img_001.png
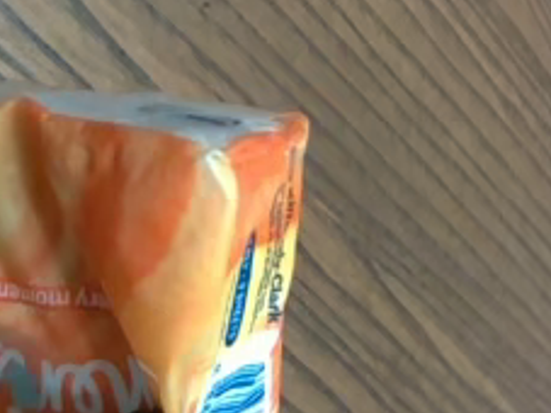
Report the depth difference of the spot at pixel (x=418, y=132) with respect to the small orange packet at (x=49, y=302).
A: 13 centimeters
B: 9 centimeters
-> A
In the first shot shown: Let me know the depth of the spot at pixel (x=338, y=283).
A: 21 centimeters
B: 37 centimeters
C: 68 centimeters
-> A
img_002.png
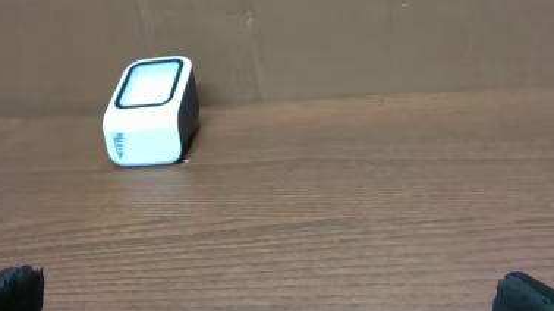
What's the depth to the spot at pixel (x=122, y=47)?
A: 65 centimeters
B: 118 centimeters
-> A
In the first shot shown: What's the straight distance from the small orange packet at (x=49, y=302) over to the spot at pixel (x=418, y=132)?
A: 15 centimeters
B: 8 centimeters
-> A
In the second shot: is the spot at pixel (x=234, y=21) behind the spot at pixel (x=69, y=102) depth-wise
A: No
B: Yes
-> A
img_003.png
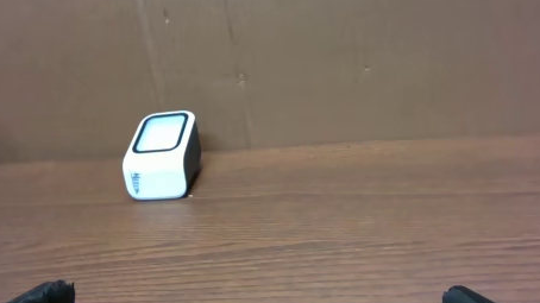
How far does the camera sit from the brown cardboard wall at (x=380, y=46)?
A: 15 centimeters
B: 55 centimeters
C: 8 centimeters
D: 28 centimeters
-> B
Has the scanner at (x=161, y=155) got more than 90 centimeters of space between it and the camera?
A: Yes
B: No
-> B
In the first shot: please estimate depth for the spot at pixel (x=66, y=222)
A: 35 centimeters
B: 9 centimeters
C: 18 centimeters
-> B
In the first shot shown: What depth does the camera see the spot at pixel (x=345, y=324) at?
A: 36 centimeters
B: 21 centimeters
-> B
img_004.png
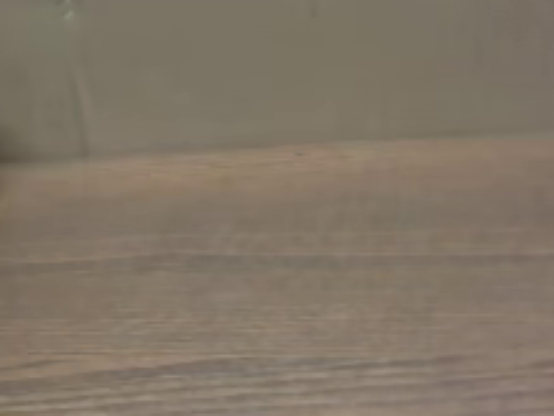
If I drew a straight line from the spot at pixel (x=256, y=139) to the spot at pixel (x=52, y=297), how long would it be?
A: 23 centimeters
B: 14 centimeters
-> A
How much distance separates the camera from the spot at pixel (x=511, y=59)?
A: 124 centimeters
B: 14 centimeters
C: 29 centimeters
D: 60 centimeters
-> D
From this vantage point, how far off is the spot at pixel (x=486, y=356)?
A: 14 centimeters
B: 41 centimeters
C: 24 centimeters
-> B
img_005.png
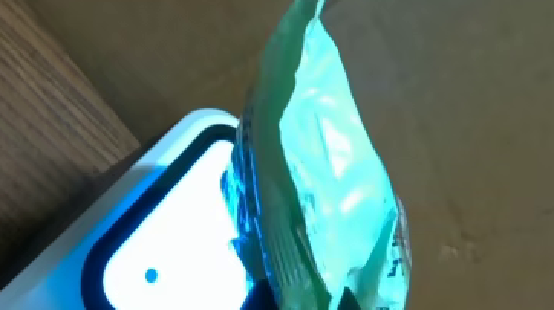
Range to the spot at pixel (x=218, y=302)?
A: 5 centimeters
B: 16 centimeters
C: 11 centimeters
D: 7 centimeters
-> B
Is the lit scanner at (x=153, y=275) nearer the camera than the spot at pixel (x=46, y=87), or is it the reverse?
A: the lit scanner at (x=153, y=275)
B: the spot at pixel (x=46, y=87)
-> A
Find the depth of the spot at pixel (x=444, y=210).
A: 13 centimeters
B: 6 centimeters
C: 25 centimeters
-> C
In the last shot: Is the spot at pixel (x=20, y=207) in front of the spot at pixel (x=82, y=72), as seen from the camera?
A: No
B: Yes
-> B
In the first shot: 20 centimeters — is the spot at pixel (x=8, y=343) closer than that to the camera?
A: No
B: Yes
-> B
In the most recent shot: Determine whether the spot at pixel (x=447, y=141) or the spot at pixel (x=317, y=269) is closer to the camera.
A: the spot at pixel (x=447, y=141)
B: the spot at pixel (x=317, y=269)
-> B
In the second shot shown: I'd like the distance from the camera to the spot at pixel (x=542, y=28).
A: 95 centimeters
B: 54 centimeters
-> B
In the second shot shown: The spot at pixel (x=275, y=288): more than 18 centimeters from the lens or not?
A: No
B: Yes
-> B
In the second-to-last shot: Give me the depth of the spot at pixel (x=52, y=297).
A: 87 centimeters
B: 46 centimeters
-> B
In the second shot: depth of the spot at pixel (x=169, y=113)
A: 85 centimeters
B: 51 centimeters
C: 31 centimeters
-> B
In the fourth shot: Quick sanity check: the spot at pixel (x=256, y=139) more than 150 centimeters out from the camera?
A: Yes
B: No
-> B
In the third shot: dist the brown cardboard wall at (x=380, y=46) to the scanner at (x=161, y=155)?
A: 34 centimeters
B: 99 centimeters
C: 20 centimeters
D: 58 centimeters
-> A
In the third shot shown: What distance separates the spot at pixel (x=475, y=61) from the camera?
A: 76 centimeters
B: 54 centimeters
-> B
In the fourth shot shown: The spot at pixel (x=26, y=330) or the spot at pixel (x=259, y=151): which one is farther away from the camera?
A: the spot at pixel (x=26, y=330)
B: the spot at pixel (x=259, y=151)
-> B
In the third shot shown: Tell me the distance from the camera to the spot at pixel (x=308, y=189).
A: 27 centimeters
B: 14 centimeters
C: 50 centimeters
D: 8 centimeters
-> C
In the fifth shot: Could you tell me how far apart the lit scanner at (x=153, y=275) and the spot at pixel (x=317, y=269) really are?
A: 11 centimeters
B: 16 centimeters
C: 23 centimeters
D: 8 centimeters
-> D
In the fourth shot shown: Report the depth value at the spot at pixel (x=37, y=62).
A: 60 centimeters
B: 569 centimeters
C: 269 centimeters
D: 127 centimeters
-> A
